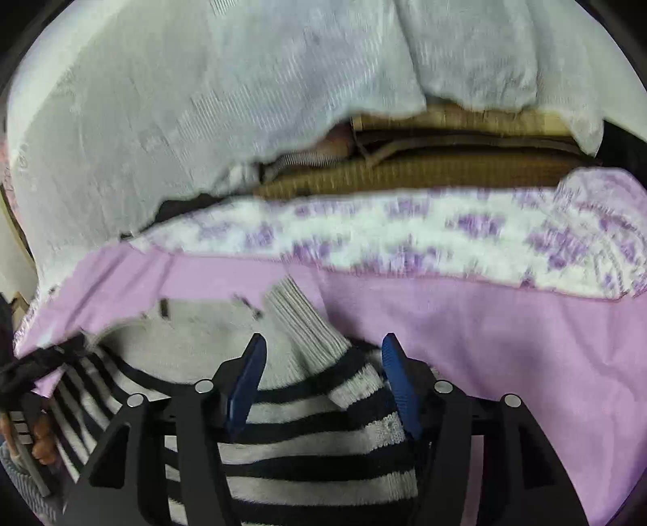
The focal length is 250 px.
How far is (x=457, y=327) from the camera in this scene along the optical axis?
130 millimetres

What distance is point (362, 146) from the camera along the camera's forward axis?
1.193 feet

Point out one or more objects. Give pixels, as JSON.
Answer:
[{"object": "white lace cloth", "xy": [202, 101]}]

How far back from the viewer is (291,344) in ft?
0.493

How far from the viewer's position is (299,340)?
143 millimetres

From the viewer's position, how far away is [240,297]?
20.1 cm

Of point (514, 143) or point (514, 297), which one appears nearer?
point (514, 297)

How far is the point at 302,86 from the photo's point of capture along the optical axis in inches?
11.33

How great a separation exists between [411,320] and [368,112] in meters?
0.294

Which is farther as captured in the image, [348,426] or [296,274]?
[296,274]

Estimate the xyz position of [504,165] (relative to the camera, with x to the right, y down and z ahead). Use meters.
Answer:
(0.294, -0.181, 0.302)

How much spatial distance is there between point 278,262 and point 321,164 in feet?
0.817

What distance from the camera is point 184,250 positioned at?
0.964 ft

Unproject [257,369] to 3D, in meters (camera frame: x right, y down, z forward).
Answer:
(-0.029, 0.040, 0.098)

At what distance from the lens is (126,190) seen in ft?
1.472

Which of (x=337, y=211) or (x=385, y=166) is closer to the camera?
(x=337, y=211)

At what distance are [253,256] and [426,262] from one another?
0.156 m

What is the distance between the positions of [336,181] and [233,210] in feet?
0.545
